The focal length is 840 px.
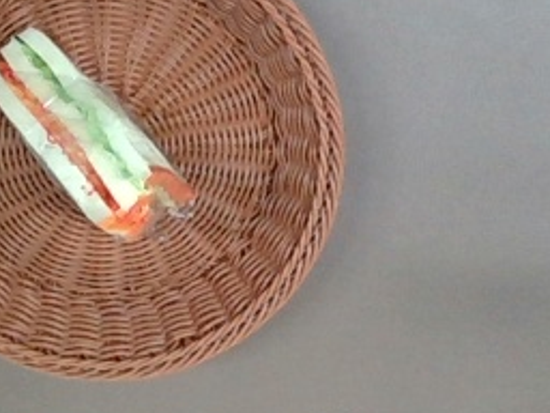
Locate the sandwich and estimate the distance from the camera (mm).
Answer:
(87, 138), 448 mm

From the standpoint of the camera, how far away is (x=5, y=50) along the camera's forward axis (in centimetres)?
49.0

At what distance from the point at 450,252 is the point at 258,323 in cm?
15.5

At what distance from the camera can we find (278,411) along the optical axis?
627 mm

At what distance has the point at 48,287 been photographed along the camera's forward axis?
0.560 metres

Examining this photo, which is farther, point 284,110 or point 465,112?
point 465,112

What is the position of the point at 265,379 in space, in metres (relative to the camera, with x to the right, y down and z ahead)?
(-0.008, 0.125, 0.618)

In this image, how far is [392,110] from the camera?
57.6 centimetres

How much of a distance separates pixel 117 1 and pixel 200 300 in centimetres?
20.4

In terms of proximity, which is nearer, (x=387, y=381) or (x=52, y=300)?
(x=52, y=300)

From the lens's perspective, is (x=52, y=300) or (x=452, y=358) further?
(x=452, y=358)

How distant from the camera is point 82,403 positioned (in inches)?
23.83

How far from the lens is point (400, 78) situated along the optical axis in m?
0.570

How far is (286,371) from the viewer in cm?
61.9

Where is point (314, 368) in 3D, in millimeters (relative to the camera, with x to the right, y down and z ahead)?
(27, 117, 621)

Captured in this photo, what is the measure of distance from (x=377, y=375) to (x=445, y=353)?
0.172 ft

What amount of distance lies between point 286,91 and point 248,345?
19.1 centimetres

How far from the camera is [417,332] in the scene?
24.56 inches
